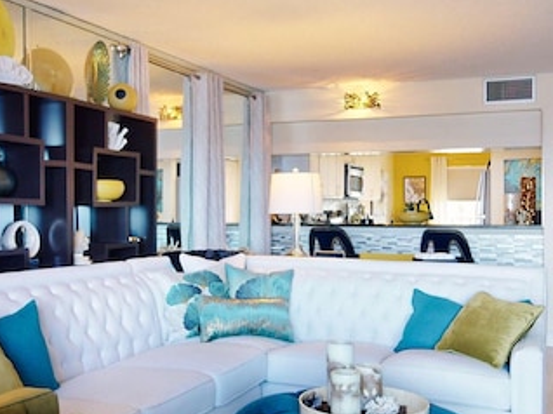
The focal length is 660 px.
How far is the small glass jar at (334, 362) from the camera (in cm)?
240.6
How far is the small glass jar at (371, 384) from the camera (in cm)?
244.7
